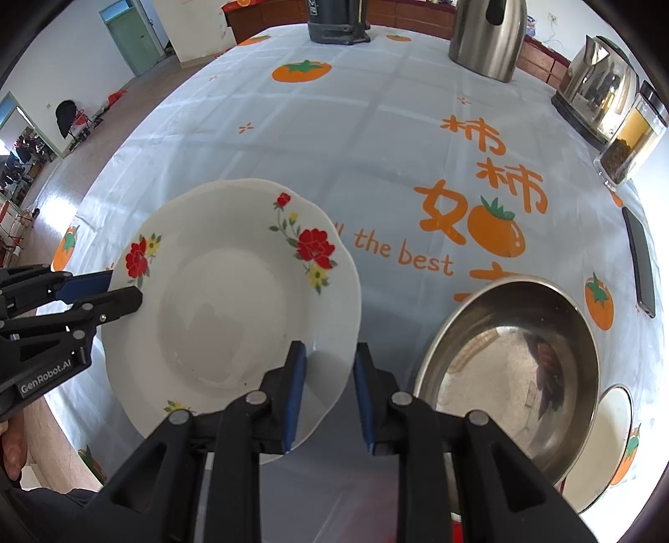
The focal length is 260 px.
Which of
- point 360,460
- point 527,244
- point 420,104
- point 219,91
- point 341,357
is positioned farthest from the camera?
point 219,91

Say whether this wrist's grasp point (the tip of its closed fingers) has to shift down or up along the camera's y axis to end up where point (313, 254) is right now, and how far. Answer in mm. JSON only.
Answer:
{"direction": "up", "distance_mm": 54}

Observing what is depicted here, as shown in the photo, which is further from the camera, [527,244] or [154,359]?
[527,244]

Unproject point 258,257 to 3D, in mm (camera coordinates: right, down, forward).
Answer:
(-43, -18, 156)

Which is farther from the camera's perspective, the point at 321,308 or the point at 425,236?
the point at 425,236

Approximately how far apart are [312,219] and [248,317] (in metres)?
0.069

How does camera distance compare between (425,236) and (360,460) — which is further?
(425,236)

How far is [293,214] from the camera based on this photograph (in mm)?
141

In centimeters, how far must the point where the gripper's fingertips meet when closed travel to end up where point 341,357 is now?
1.9

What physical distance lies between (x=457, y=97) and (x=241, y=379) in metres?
0.389

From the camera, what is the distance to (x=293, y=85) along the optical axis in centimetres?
26.3

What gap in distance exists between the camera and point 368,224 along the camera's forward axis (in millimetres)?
182

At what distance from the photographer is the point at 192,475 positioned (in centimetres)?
5.1

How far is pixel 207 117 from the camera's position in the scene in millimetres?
260

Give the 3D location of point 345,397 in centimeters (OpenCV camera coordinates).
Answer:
(1.2, 6.8, 14.7)

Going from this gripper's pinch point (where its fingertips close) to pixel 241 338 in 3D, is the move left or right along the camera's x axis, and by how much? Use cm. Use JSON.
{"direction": "left", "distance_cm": 5.2}

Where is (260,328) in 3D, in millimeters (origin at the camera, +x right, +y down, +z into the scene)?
(-39, 25, 146)

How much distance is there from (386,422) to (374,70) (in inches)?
15.99

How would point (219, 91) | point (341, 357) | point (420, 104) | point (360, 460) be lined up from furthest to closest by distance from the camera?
point (219, 91), point (420, 104), point (360, 460), point (341, 357)

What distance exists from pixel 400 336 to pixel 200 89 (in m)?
0.484

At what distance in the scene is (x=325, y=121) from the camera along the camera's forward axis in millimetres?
227

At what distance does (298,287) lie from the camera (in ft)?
0.468

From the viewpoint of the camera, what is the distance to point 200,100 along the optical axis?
0.285 metres

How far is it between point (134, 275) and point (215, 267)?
65 millimetres

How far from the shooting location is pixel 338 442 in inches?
5.43

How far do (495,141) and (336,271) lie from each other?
0.818 ft

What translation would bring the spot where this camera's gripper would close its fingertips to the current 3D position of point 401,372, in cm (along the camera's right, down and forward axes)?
(4.5, 1.7, 1.9)
